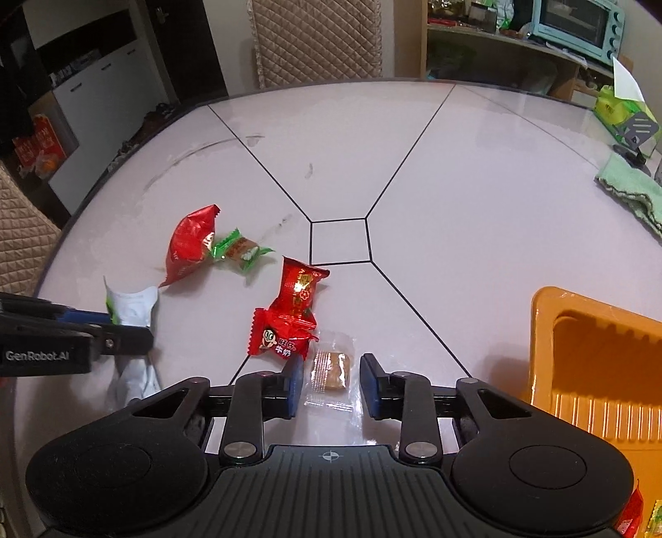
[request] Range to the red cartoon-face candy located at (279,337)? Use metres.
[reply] 0.172 m
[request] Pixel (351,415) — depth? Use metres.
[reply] 0.166 m
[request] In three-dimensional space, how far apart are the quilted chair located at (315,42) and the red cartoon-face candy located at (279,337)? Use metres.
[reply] 1.039 m
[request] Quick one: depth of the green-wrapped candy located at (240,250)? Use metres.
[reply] 0.220 m
